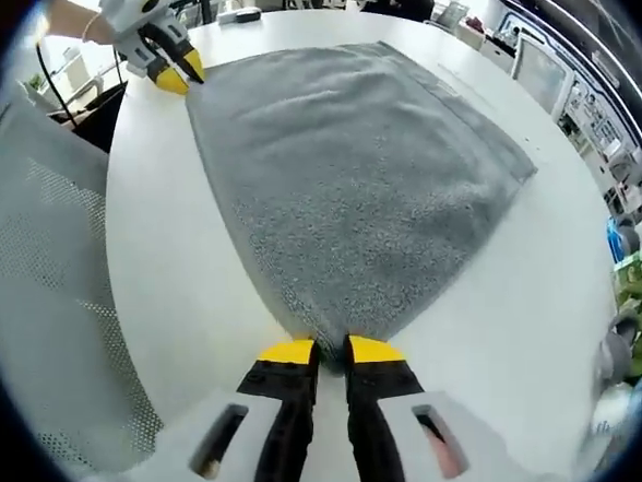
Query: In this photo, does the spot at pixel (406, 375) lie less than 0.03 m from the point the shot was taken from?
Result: No.
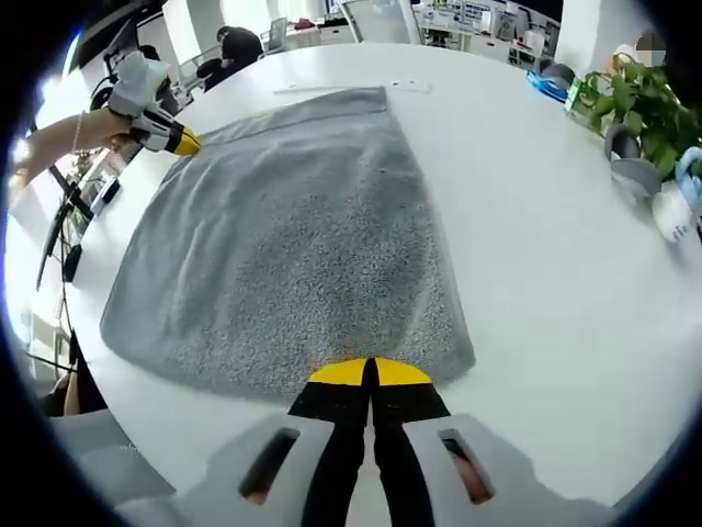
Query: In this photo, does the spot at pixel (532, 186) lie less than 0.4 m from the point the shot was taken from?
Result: Yes.
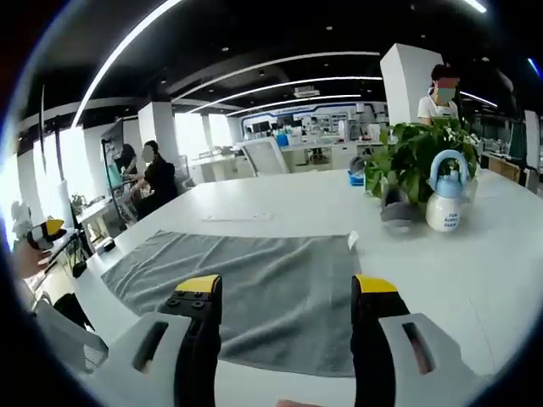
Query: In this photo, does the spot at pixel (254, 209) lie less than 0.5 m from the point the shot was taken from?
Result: No.
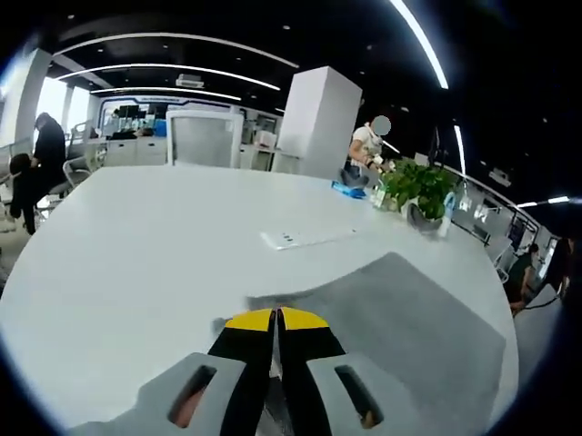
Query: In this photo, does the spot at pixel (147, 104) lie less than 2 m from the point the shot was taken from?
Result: No.
